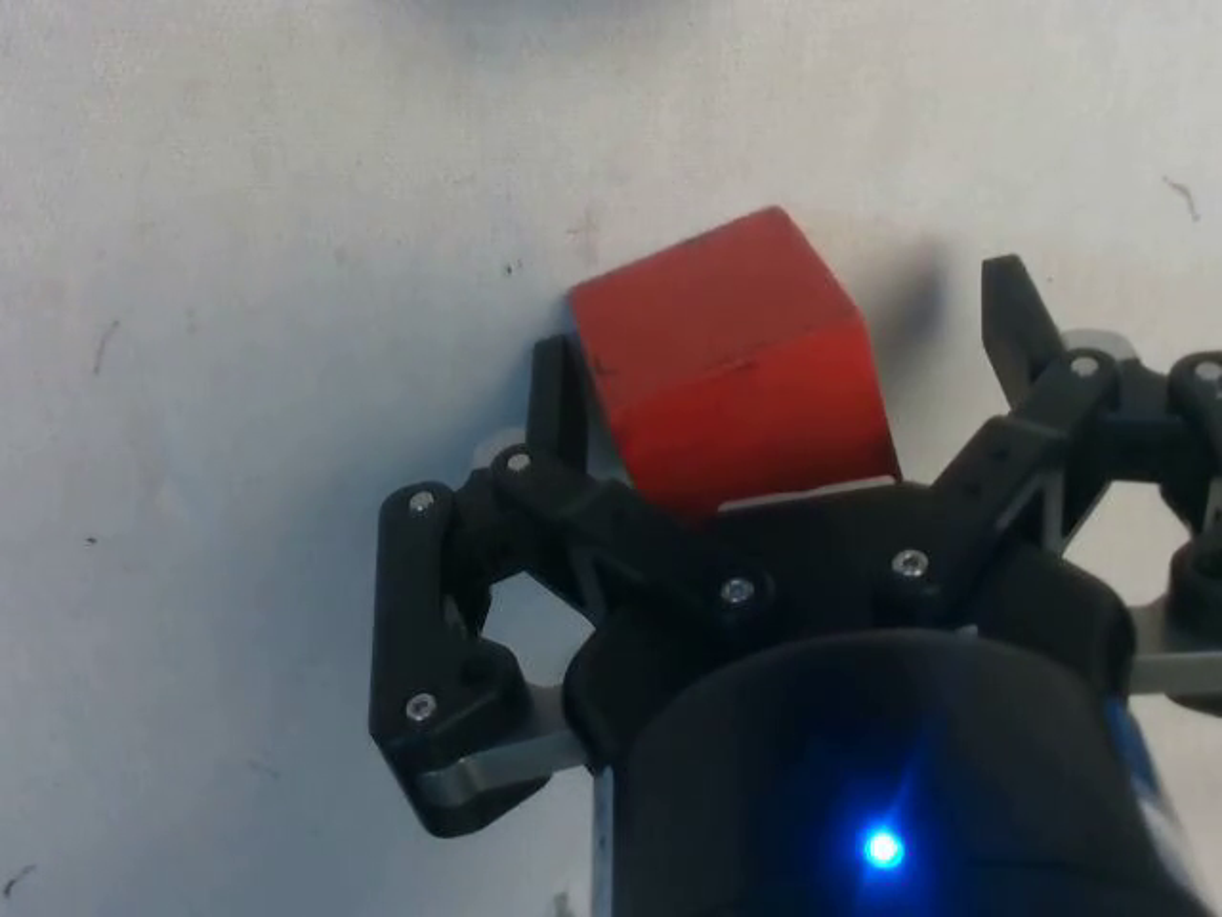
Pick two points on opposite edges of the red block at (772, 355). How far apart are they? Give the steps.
True size ≈ 4.8 cm
Edge pixels: (597, 398), (868, 332)
Size in pixels = √((868 - 597)² + (398 - 332)²) = 279 px
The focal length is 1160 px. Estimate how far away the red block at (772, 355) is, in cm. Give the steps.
Distance from the camera = focal length × true size / size in pixels = 1160 × 4.8 / 279 = 20.0 cm
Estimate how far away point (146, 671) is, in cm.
28.3
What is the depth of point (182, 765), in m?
0.304
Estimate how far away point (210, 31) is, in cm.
20.1
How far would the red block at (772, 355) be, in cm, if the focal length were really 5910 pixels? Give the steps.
Distance from the camera = focal length × true size / size in pixels = 5910 × 4.8 / 279 = 101.7 cm
